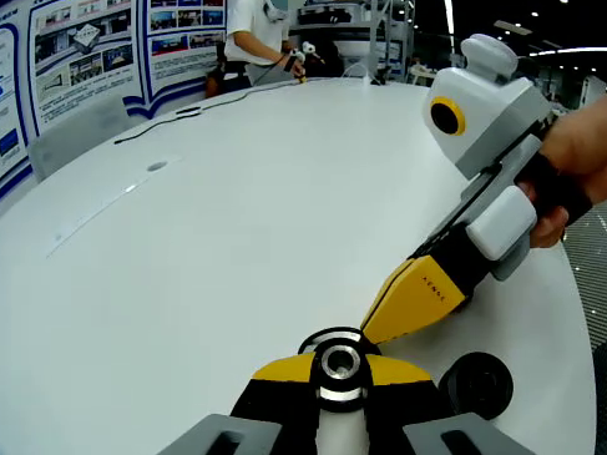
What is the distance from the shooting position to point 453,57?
3.821m

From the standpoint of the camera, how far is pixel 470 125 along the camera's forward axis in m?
0.124

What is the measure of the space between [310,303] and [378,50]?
9.705 ft

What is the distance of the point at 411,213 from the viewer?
0.823 feet

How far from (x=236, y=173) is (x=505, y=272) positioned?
1.075 ft

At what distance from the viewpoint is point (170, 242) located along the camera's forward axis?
23.8 cm

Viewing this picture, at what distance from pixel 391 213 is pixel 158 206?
0.903 feet

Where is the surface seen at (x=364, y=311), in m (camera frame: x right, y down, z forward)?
(0.040, 0.056, 0.165)

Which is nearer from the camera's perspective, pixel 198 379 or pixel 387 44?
pixel 198 379

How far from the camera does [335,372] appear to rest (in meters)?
0.125

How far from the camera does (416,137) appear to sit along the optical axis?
45.2 centimetres

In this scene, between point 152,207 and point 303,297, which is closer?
point 303,297

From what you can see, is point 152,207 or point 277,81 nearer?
point 152,207

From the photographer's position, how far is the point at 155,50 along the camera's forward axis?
158.1 centimetres

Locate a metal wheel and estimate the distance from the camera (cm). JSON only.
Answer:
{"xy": [340, 363], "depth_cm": 12.6}

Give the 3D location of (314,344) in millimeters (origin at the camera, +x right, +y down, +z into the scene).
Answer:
(5, 64, 134)

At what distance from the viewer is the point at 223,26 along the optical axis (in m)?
2.028

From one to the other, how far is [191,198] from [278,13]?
146.3 centimetres
